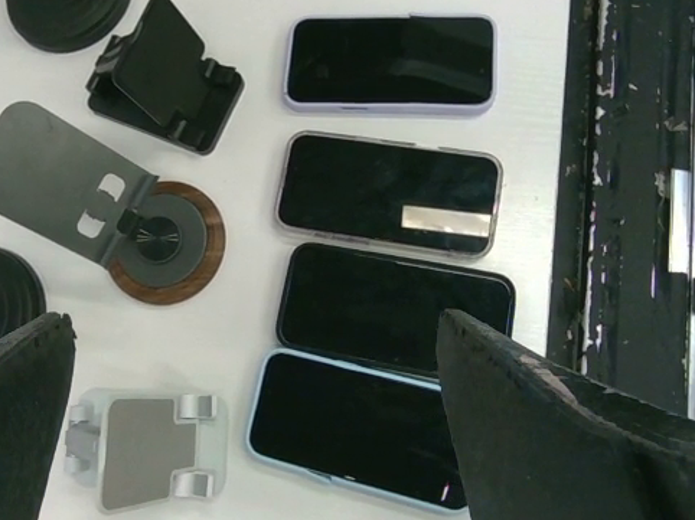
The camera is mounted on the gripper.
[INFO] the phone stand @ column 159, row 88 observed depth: 0.426 meters
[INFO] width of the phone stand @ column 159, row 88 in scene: 0.105 meters
